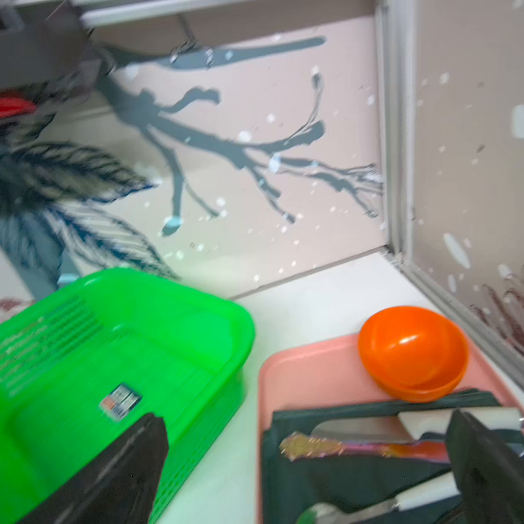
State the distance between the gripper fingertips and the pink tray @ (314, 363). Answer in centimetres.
~30.6cm

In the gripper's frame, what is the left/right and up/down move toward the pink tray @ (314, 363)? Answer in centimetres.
right by 1.2cm, then down by 20.1cm

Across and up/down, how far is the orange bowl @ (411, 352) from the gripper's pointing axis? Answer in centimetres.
right by 12.3cm, then down by 15.4cm

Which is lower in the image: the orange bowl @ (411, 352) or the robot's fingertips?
the robot's fingertips

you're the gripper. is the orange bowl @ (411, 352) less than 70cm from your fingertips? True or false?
true

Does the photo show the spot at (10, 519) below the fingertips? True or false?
true

